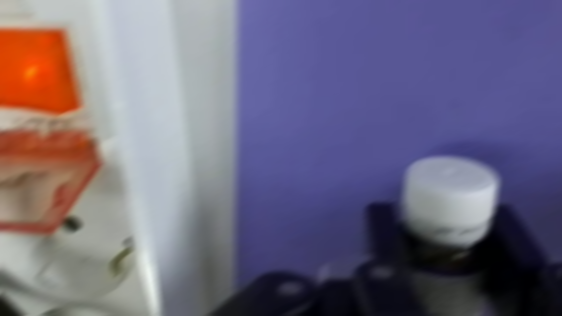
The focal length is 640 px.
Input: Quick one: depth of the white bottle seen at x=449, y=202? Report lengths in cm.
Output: approx. 14.8 cm
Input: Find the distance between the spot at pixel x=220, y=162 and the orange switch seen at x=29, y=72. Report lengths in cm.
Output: approx. 6.4 cm
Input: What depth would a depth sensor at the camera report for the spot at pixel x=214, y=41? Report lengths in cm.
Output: approx. 18.2 cm
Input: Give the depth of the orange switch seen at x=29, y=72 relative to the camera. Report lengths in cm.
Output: approx. 15.5 cm
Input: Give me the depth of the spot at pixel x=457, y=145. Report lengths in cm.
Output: approx. 18.2 cm
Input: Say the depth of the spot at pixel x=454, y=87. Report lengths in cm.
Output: approx. 17.4 cm
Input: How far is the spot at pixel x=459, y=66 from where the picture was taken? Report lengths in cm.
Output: approx. 17.1 cm
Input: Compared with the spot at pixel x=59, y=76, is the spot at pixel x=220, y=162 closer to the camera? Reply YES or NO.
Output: NO
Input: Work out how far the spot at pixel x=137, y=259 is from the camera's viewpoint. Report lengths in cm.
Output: approx. 17.1 cm
